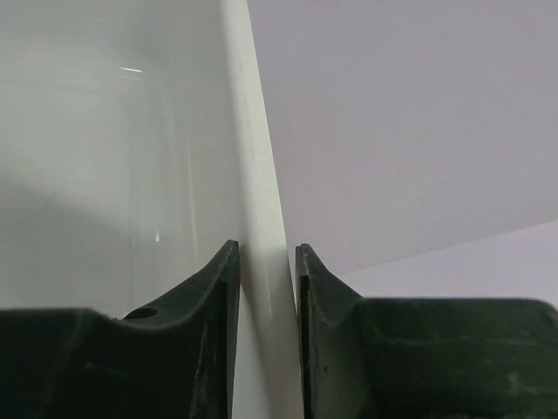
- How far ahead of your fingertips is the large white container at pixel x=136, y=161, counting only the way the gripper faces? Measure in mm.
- 102 mm
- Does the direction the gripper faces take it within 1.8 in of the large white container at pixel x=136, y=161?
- no
